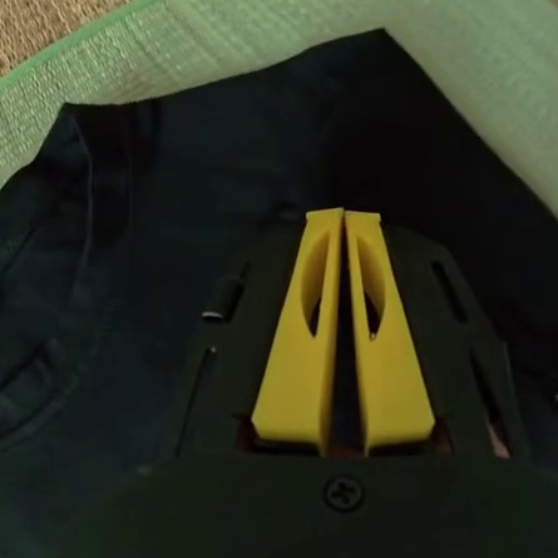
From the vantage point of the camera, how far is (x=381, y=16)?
258mm

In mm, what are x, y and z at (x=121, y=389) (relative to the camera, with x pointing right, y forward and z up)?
(-82, 173, -58)

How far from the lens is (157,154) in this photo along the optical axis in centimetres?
19.6

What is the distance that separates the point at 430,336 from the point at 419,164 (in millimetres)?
175

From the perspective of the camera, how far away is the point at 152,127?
0.649 ft

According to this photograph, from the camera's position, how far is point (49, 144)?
18.2 centimetres

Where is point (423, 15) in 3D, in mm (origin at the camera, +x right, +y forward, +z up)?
(135, 266, 260)

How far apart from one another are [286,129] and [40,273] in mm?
168

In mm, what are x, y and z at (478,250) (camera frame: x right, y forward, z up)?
(129, 206, 16)

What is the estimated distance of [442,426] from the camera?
0.062m

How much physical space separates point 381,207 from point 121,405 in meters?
0.185

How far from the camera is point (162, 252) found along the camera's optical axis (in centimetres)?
18.8

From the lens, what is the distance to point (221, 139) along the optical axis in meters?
0.202

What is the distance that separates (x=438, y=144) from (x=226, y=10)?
0.669ft

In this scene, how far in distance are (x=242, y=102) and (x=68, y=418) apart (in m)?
0.209

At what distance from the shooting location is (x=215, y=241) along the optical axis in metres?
0.193

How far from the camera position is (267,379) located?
0.246 feet

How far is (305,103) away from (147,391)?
0.193 metres
